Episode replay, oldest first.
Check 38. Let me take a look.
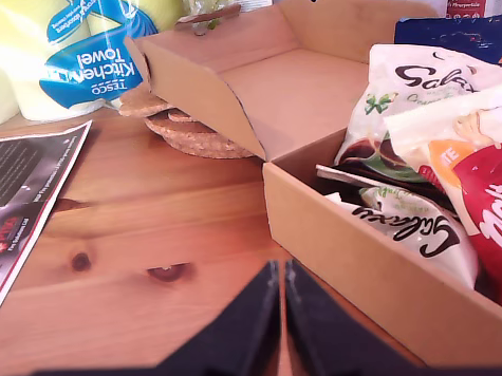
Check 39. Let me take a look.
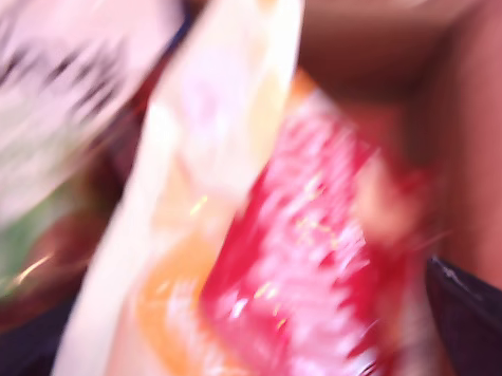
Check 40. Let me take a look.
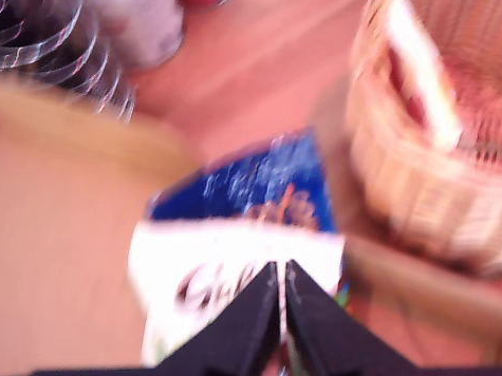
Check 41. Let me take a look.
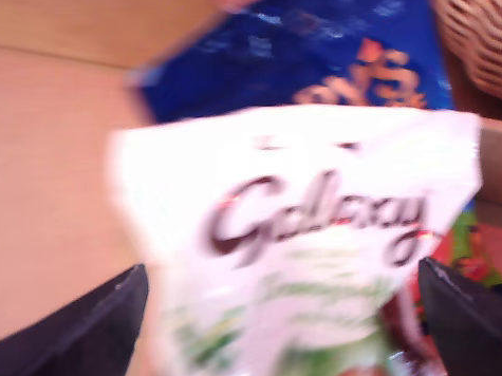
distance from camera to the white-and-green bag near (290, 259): 134mm
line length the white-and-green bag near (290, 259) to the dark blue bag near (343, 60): 65mm
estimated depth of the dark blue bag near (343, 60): 149mm
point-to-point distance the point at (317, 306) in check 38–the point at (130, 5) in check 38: 495mm
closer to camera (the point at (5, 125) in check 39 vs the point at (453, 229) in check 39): The point at (5, 125) in check 39
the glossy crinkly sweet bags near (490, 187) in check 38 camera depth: 255mm
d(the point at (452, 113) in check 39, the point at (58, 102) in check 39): 184mm
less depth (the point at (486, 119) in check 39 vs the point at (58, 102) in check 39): The point at (58, 102) in check 39
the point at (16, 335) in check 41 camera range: 96mm
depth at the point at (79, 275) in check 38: 339mm
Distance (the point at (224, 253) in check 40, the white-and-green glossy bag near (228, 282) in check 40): 16mm
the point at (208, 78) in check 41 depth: 153mm
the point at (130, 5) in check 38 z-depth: 519mm
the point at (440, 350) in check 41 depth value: 119mm
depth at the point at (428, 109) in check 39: 237mm
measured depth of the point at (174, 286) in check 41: 135mm
